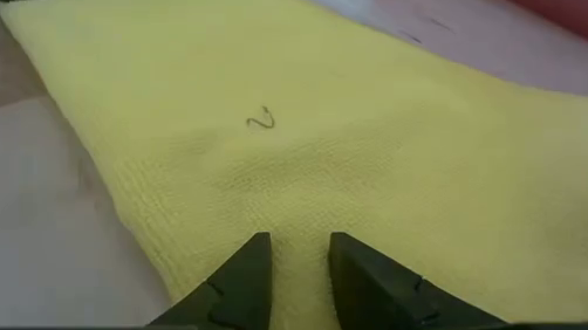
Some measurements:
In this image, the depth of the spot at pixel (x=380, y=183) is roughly 13.1 centimeters.
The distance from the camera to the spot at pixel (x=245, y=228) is 11.5 centimeters.
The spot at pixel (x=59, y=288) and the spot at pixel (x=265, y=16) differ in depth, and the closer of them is the spot at pixel (x=59, y=288).
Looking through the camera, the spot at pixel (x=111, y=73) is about 15.8 centimeters away.
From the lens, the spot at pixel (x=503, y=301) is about 10.8 centimeters away.
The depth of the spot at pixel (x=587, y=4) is 23.3 centimeters.
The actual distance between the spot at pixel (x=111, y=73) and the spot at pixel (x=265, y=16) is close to 8.2 centimeters.
